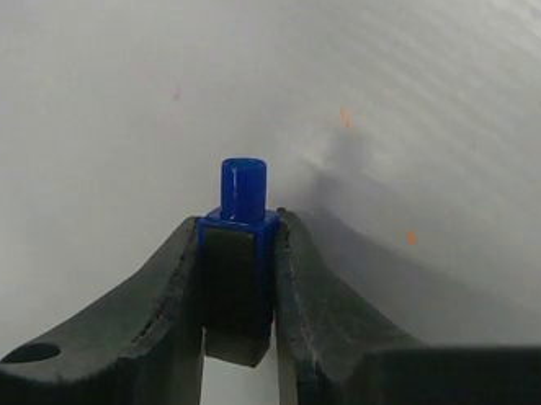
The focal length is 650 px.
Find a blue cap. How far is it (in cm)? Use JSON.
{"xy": [241, 172], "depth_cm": 12.1}
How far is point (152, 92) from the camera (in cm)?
17.4
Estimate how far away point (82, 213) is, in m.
0.192
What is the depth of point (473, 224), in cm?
13.4
